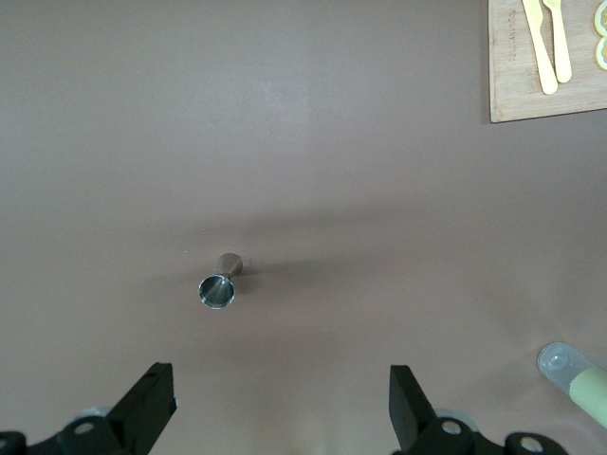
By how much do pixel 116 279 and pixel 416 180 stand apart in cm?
51.0

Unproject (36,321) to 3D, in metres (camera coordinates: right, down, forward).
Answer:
(-0.446, 0.149, 0.601)

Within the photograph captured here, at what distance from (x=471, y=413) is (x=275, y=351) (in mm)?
402

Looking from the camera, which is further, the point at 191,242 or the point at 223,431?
the point at 223,431

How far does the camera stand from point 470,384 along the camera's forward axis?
685 mm

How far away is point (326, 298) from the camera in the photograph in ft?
2.050

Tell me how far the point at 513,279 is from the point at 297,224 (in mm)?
391

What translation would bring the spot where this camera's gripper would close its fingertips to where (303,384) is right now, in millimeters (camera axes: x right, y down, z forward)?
(3, 214, 498)

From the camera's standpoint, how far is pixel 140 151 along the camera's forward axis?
549 mm

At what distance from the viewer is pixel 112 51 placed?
0.514m

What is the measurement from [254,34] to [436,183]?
35.5 centimetres

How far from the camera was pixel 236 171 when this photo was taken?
56.5 cm

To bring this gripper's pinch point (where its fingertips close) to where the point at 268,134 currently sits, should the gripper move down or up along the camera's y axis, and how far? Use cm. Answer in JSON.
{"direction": "up", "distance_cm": 21.0}

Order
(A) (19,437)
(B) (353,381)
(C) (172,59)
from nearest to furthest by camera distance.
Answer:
(A) (19,437)
(C) (172,59)
(B) (353,381)

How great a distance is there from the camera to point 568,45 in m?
0.530

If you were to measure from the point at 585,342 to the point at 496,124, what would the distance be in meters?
0.448

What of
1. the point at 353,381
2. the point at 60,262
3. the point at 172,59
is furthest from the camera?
the point at 353,381

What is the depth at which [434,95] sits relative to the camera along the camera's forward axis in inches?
21.90

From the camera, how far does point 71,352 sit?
0.617m

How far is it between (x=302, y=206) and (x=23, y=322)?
0.497m

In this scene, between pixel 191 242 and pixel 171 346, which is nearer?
pixel 191 242

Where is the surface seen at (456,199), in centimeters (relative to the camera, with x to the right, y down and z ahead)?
(24.4, -5.2, 59.7)

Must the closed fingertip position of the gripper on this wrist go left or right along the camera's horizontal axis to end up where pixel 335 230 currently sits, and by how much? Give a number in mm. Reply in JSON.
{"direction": "right", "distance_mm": 56}

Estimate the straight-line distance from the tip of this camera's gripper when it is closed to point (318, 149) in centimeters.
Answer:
44.4

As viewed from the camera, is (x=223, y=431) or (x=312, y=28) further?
(x=223, y=431)

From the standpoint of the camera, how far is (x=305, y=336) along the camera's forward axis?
0.640 meters

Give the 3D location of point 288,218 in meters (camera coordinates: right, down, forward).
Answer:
(-0.029, -0.021, 0.588)
